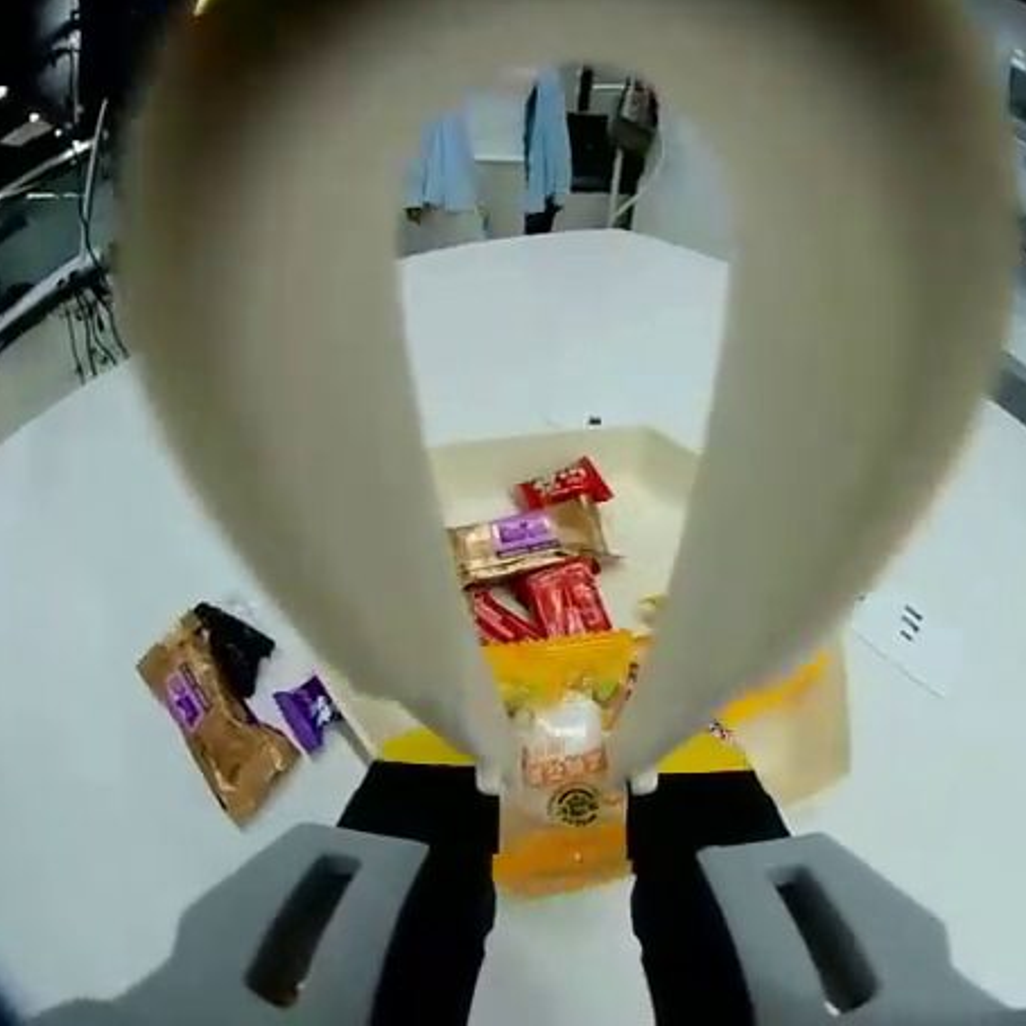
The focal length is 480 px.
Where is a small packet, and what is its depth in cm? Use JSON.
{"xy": [577, 482], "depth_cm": 22.7}
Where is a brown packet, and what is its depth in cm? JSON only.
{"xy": [525, 541], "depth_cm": 19.8}
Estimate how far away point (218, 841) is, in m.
0.108
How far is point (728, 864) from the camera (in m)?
0.047
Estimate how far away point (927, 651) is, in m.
0.190
